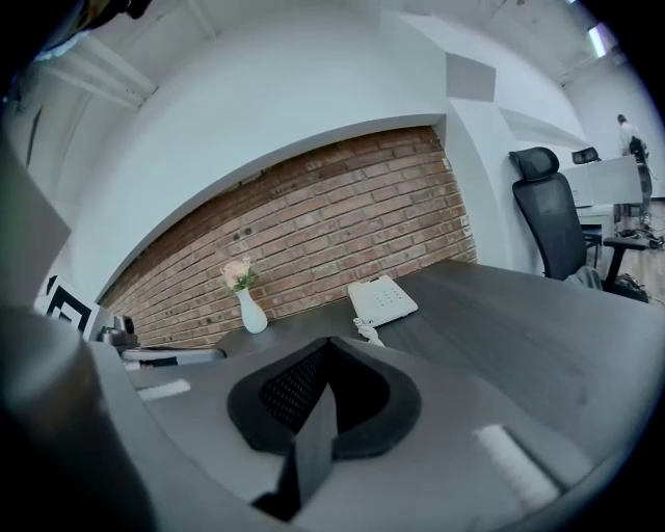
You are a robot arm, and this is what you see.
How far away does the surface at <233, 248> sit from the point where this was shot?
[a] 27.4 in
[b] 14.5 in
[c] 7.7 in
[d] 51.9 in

a

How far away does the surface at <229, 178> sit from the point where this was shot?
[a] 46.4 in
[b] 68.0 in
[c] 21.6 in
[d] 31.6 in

c

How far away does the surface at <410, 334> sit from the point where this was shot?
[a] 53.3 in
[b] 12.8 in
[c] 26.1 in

b

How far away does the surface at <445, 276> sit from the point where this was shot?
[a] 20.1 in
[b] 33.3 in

a

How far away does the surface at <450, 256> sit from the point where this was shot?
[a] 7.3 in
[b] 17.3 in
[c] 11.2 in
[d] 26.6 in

d

